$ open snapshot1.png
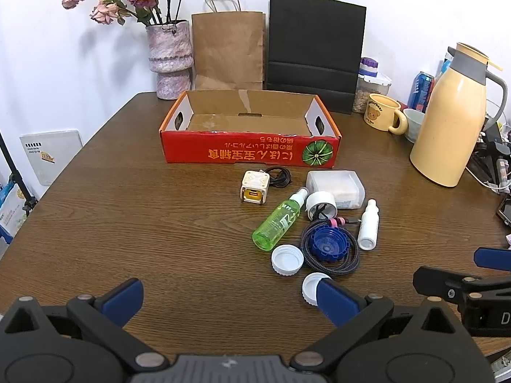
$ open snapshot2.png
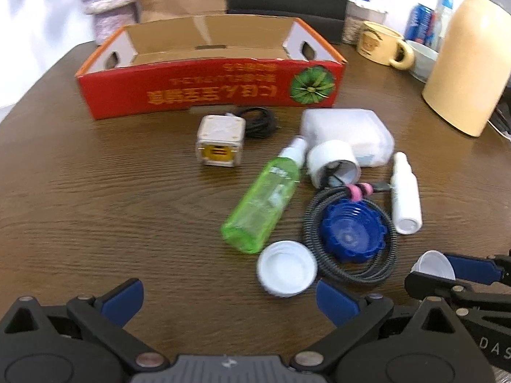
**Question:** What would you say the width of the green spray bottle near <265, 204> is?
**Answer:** It's about 0.032 meters across.

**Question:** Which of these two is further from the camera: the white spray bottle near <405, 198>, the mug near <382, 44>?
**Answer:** Looks like the mug.

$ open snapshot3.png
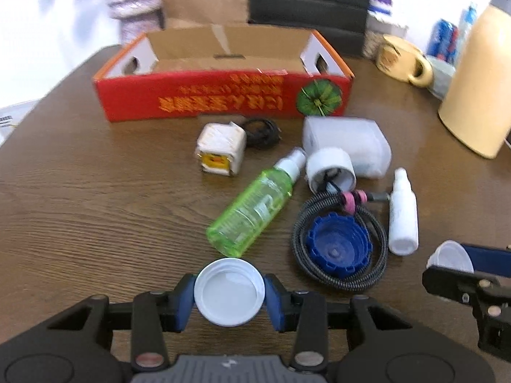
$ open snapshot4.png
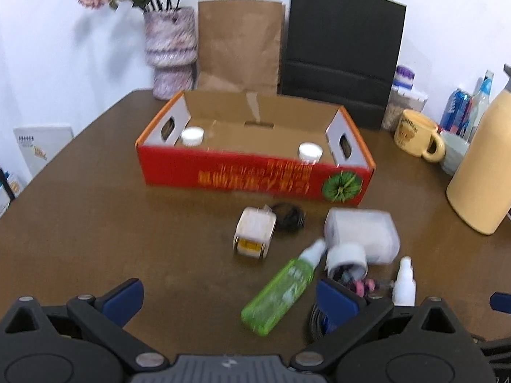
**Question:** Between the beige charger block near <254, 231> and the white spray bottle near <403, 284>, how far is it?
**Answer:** 0.185 meters

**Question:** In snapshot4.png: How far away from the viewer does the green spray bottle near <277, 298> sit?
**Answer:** Roughly 0.241 meters from the viewpoint.

